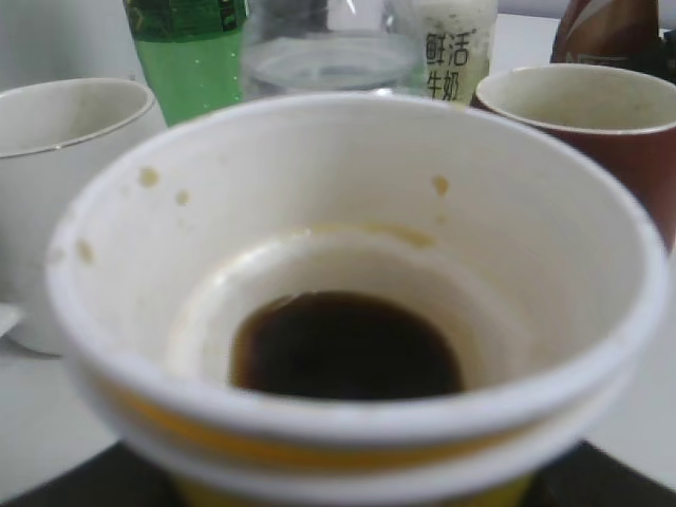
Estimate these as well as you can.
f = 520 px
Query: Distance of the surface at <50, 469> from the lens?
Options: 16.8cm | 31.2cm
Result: 16.8cm
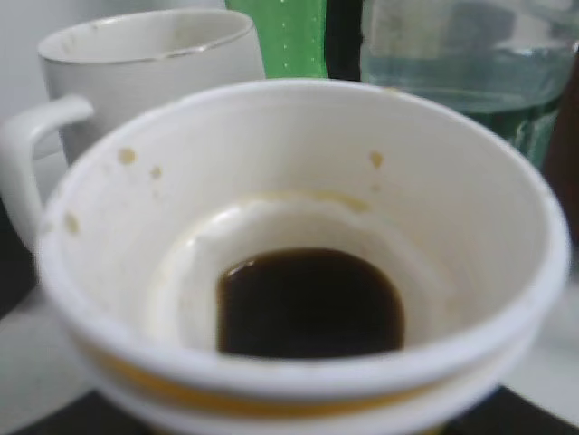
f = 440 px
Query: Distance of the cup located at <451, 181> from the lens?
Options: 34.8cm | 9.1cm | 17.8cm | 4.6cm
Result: 9.1cm
